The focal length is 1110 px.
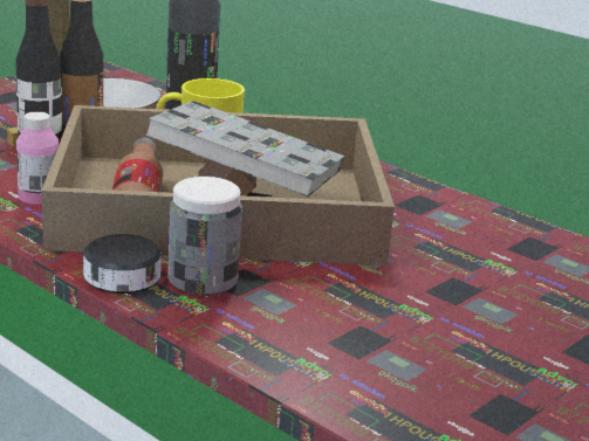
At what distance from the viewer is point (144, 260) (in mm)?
1189

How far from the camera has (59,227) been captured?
49.54 inches

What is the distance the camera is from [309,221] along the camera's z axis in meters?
1.273

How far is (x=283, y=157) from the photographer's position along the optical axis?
1335 mm

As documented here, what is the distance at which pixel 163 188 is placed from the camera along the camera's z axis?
145.1 centimetres

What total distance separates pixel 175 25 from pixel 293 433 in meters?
0.774

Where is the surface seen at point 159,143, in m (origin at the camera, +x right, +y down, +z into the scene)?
(-0.186, -0.107, 1.529)

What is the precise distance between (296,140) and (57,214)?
33.4 centimetres

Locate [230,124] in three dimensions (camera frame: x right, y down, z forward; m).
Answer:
(-0.081, -0.121, 1.402)

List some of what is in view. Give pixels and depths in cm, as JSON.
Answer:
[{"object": "can", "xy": [122, 263], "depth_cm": 117.7}, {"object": "book", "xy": [246, 146], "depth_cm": 133.0}, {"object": "bottle", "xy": [39, 66], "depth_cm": 145.1}]

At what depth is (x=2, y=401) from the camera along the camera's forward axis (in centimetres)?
69.8

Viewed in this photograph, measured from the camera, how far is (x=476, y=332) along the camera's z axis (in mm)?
1174

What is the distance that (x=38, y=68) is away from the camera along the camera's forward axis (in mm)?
1452

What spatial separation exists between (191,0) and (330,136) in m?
0.284

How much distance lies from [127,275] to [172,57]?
1.770 feet
